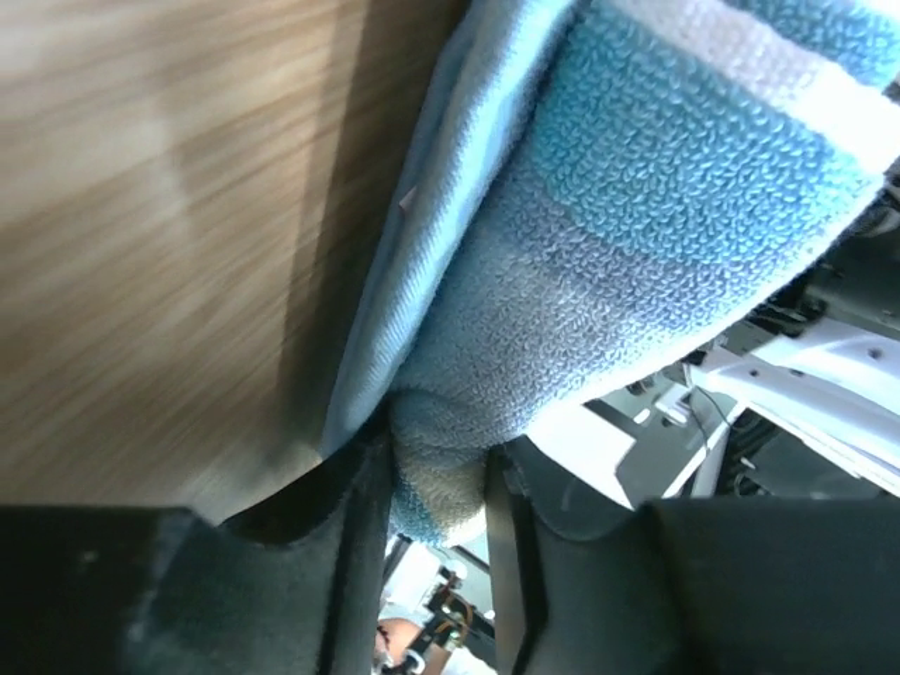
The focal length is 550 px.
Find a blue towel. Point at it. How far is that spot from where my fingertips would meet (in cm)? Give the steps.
Where the fingertips would meet: at (438, 408), depth ≈ 14.9 cm
Blue towel: at (629, 168), depth ≈ 6.6 cm
Ahead = object depth - fingertip depth = 6.6 - 14.9 = -8.3 cm
Right of the fingertips ≈ 2.5 cm
Down from the fingertips ≈ -3.9 cm
Straight-line distance = √(ahead² + right² + down²) = √((-8.3)² + 2.5² + (-3.9)²) = 9.5 cm
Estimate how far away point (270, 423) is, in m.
0.101
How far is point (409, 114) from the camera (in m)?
0.079
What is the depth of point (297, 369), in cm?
9.8
